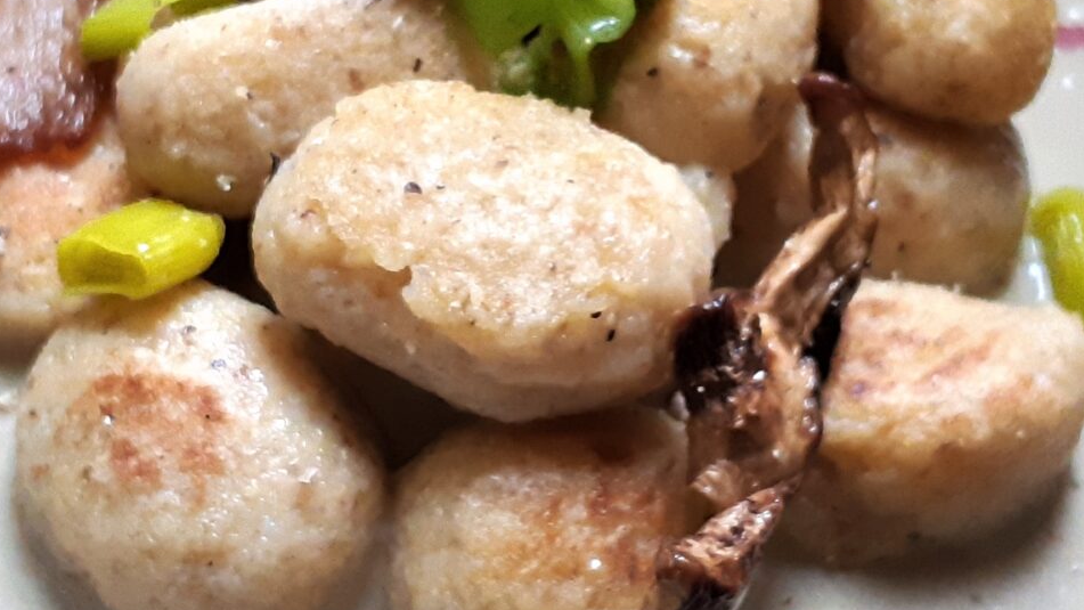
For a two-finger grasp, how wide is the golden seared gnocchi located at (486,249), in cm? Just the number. 2.1
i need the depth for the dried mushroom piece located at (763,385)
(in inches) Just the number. 8.6
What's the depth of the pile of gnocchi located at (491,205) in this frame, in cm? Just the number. 22.0
